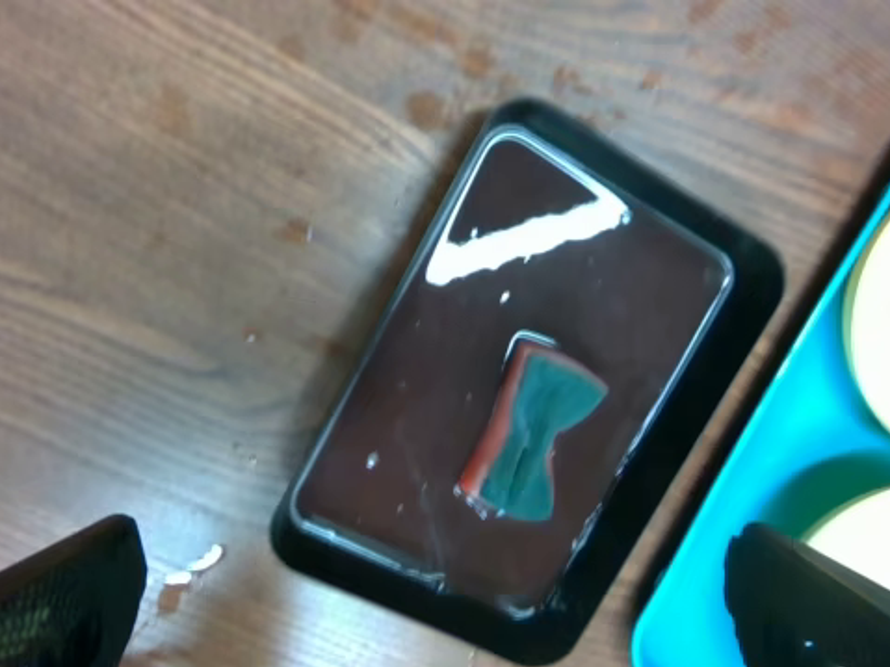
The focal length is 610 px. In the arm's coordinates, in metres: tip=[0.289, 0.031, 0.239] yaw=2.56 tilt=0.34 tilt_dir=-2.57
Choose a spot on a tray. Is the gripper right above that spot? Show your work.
Tray: at (816, 454)
Where the gripper would land: (371, 334)
Offset right in the picture ≈ 0.284 m
Offset up in the picture ≈ -0.081 m
Picture right, in the arm's axes = (cos(yaw), sin(yaw)) = (cos(2.56), sin(2.56)) = (-0.836, 0.549)
Picture up, in the arm's axes = (-sin(yaw), cos(yaw)) = (-0.549, -0.836)
Move = offset right × picture right + offset up × picture up = 0.284 × (-0.836, 0.549) + (-0.081) × (-0.549, -0.836) = (-0.193, 0.224) m
Target = tip + move = (0.289, 0.031) + (-0.193, 0.224) = (0.096, 0.255) m
Length of the move = √((-0.193)² + 0.224²) = 0.296 m
Lined up (within 0.02 m)? 0.296 ≥ 0.02, so no
